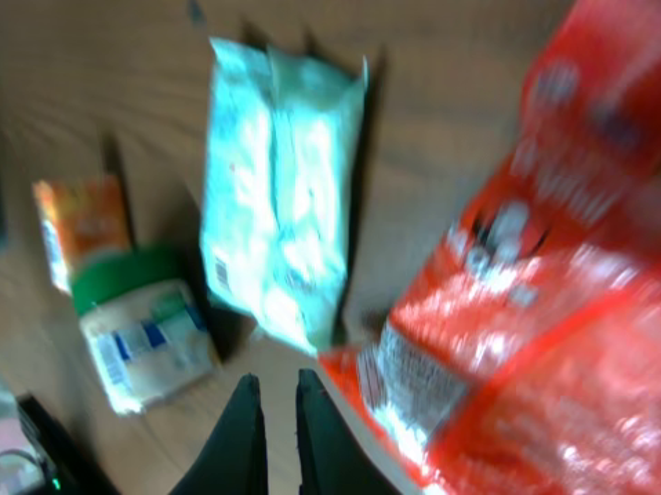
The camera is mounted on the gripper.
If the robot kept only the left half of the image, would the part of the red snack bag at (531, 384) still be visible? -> no
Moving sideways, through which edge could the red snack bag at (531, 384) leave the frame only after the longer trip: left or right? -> left
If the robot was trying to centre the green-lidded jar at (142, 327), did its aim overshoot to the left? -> no
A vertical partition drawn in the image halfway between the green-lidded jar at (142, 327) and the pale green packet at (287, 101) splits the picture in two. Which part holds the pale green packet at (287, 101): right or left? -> right
